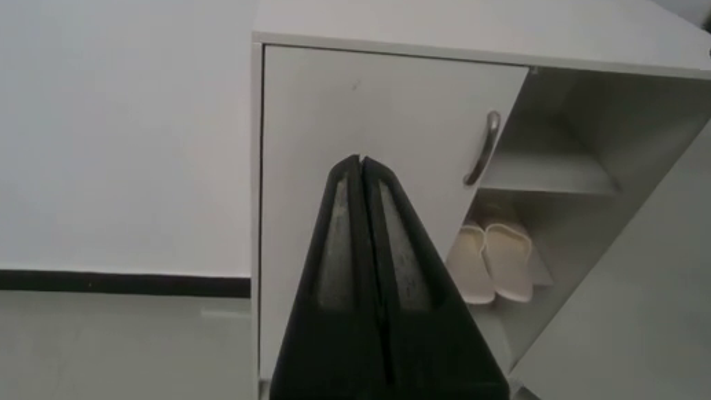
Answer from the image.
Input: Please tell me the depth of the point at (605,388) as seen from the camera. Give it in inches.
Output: 25.8 in
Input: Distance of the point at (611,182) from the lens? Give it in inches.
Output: 22.5 in
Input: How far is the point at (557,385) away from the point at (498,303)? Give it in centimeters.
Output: 16.6 cm
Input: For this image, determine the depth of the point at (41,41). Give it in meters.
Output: 0.537 m
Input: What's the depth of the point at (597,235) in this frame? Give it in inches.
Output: 23.2 in
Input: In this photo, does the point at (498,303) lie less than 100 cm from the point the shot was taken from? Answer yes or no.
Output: yes
